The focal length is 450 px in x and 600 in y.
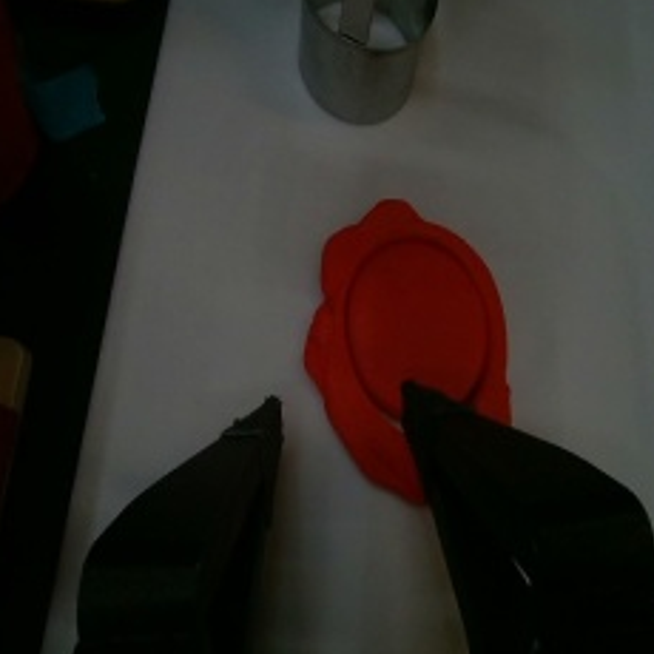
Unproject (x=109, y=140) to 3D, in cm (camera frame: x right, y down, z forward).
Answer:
(-9.1, -5.8, 18.6)

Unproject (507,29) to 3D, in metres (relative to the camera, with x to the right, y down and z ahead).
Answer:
(0.091, -0.112, 0.223)

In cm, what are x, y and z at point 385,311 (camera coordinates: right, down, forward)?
(2.2, -0.4, 16.8)

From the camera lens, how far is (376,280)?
0.171 m

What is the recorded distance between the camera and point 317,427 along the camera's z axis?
0.163m

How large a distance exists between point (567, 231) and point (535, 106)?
51mm

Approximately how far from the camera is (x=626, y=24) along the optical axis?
233mm

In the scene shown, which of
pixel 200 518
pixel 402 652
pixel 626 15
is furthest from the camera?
pixel 626 15

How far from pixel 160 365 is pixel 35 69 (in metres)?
0.116

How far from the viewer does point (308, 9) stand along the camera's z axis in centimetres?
17.6

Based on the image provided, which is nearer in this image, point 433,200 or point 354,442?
point 354,442

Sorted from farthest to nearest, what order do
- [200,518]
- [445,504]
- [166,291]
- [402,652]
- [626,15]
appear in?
[626,15], [166,291], [402,652], [445,504], [200,518]

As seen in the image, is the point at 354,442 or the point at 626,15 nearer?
the point at 354,442

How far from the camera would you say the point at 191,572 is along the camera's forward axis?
70mm

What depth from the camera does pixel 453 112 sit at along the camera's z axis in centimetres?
20.6

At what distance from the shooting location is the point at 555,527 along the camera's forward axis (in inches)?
2.81

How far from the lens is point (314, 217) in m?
0.185

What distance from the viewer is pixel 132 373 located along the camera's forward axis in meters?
0.162

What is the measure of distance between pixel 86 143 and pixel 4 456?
0.319 feet

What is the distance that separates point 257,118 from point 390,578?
15.0 cm

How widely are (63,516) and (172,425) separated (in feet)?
0.133

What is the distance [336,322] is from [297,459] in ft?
0.131

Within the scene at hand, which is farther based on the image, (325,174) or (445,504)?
(325,174)
